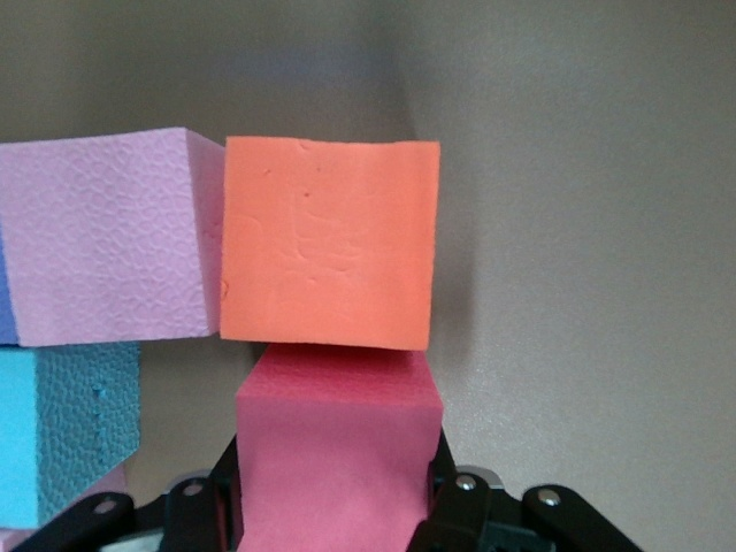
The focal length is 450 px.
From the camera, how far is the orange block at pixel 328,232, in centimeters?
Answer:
12.6 centimeters
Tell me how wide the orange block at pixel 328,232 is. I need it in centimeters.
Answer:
6.0 centimeters
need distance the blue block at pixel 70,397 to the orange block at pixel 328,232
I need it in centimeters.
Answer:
11.1 centimeters
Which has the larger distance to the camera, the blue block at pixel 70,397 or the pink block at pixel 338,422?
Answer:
the blue block
